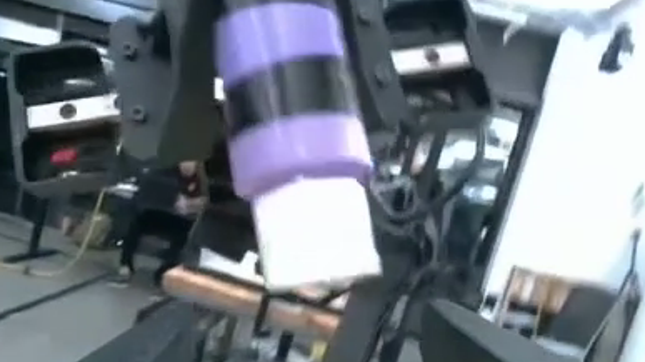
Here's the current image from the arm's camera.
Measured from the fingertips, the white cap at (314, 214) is 26 mm away.
